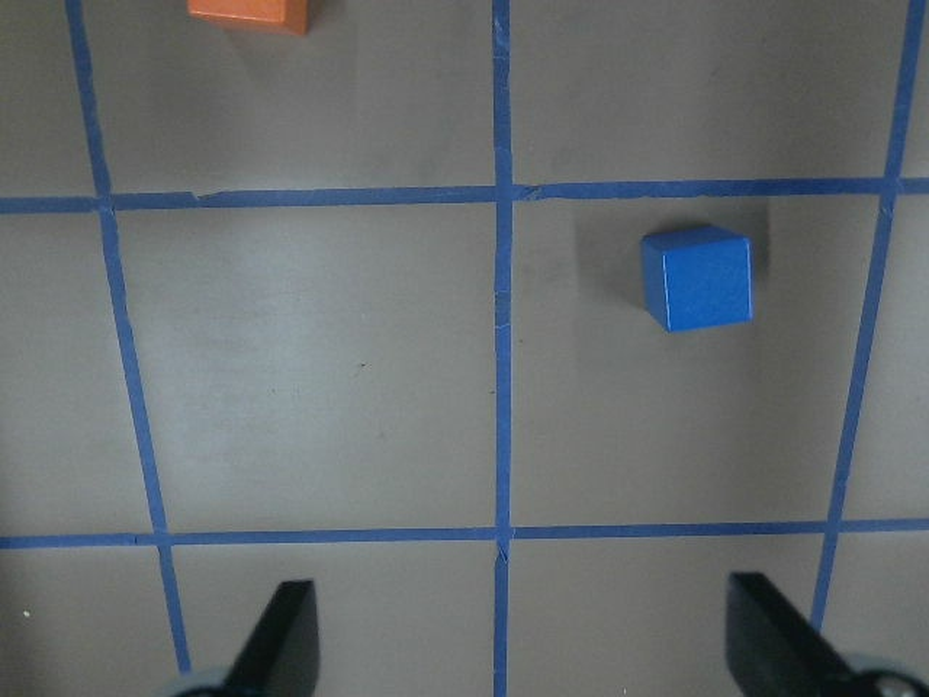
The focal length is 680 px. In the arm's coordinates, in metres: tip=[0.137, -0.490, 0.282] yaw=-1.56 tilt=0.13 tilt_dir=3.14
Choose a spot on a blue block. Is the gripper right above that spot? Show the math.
Blue block: pixel (694, 269)
Spot straight below the gripper: (486, 332)
Offset right in the picture ≈ 0.114 m
Offset up in the picture ≈ 0.045 m
Picture right, in the arm's axes = (cos(yaw), sin(yaw)) = (cos(-1.56), sin(-1.56)) = (0.011, -1.000)
Picture up, in the arm's axes = (-sin(yaw), cos(yaw)) = (1.000, 0.011)
Move = offset right × picture right + offset up × picture up = 0.114 × (0.011, -1.000) + 0.045 × (1.000, 0.011) = (0.046, -0.114) m
Goal = tip + move = (0.137, -0.490) + (0.046, -0.114) = (0.183, -0.604) m
Distance to move = √(0.046² + (-0.114)²) = 0.123 m
Lined up (within 0.02 m)? 0.123 ≥ 0.02, so no
